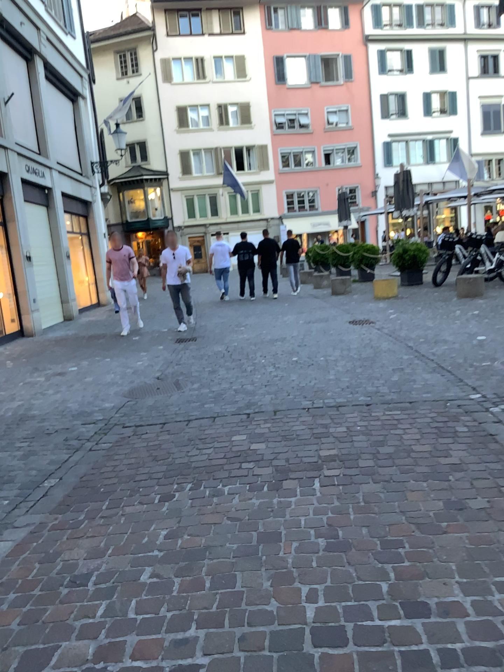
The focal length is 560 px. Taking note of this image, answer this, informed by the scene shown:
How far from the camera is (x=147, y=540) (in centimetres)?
253

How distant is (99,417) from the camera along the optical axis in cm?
471

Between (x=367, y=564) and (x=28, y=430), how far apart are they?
3281mm

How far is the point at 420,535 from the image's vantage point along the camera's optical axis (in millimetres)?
2301

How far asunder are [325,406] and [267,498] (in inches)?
61.5

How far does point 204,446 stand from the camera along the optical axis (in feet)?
12.2

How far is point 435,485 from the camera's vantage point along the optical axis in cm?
275

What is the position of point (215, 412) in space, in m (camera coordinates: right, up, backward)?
(-0.28, -0.66, -4.46)

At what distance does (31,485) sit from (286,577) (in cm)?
196

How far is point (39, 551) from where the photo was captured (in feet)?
8.47

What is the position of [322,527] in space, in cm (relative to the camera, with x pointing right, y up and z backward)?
(31, -87, -244)

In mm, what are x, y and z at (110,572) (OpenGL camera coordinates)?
(-577, -1000, -2307)

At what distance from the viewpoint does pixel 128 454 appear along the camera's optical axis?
3.75m

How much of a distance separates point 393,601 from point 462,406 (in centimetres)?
231

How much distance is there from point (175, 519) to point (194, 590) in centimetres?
62

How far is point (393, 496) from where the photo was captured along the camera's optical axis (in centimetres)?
268

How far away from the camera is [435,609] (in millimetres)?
1846
